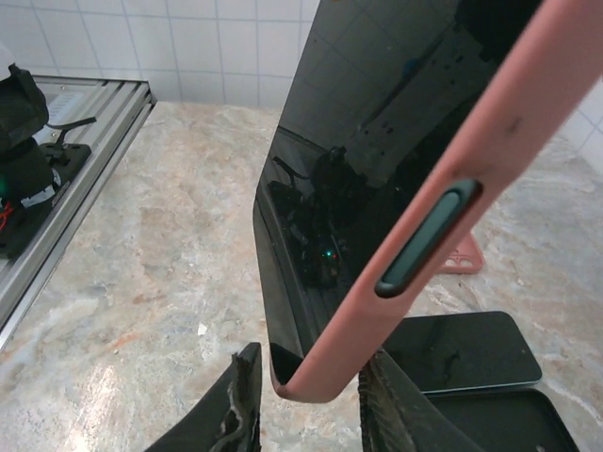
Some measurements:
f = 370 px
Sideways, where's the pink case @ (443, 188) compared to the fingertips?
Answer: Right: 1.5 cm
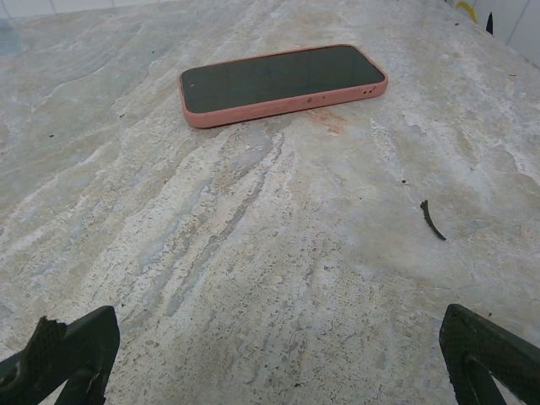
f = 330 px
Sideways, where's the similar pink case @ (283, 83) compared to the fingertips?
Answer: Right: 0.3 cm
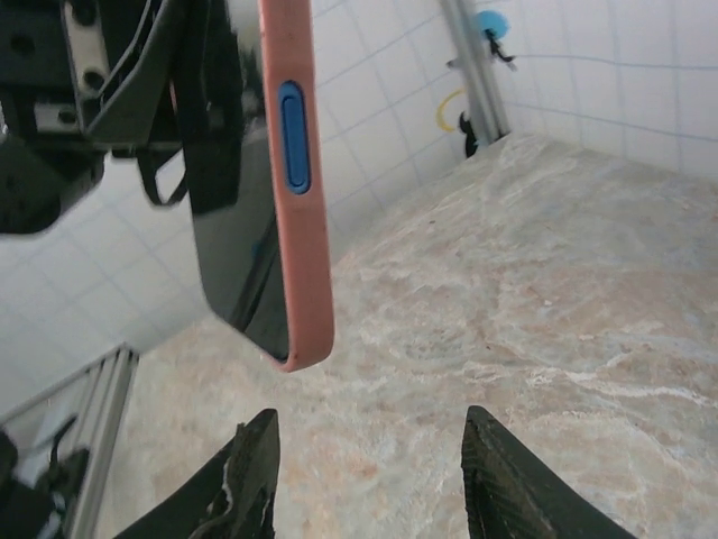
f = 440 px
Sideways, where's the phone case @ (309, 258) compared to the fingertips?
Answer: Left: 1.4 cm
